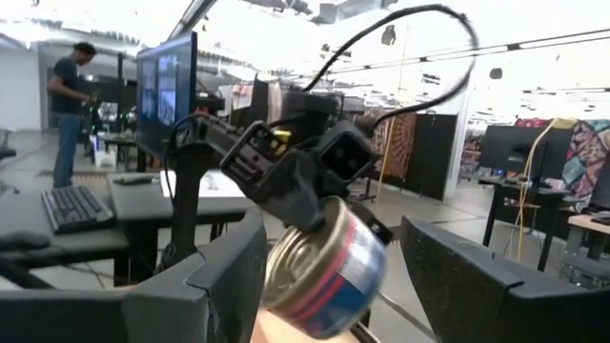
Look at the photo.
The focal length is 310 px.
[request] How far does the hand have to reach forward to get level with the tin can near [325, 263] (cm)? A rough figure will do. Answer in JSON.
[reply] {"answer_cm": 6}
